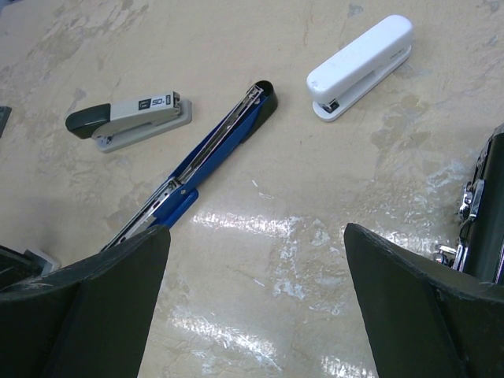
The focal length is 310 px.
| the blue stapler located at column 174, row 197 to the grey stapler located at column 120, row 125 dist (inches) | 5 |
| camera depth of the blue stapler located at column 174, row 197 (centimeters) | 33 |
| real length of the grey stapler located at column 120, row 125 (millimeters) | 148 |
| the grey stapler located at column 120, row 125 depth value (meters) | 0.37 |
